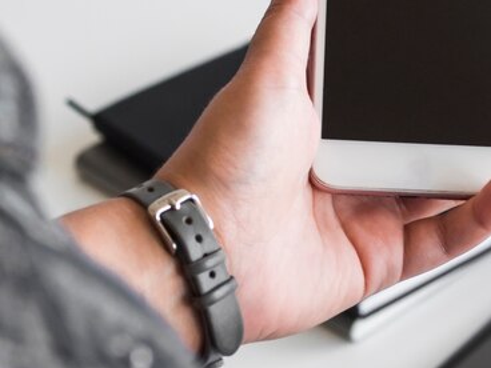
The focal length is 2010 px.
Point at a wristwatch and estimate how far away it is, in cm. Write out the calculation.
Location: (196, 264)
Endpoints: (160, 180), (232, 354)
Size in the image = sqrt((232 - 160)**2 + (354 - 180)**2) = 188 px
Actual size ~ 7.3 cm
Distance = focal length * actual size / size in the image = 2010 * 7.3 / 188 = 78.0 cm
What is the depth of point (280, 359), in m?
0.916
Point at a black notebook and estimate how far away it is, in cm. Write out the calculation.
Location: (151, 123)
Endpoints: (82, 176), (246, 46)
Size in the image = sqrt((246 - 82)**2 + (176 - 46)**2) = 209 px
Actual size ~ 10.5 cm
Distance = focal length * actual size / size in the image = 2010 * 10.5 / 209 = 101.0 cm
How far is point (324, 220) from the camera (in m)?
0.864
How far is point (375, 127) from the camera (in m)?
0.864
